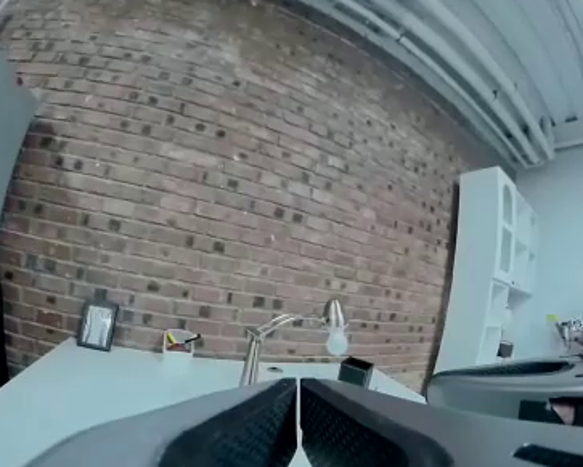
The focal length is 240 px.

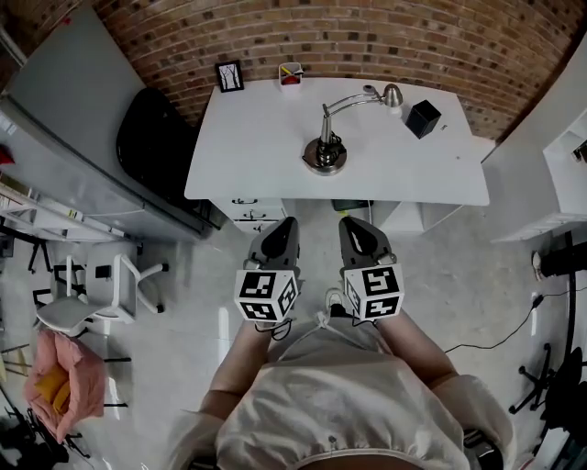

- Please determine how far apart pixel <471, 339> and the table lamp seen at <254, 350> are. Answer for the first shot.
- about 126.2 centimeters
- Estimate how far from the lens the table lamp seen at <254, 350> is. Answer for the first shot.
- about 38.7 centimeters
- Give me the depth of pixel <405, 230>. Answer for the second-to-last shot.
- about 119.6 centimeters
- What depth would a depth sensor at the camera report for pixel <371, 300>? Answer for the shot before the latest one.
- about 107.2 centimeters
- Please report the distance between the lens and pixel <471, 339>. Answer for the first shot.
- about 103.4 centimeters
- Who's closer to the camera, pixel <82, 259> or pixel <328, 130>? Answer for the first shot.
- pixel <82, 259>
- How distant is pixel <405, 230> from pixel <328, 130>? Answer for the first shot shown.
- about 63.0 centimeters
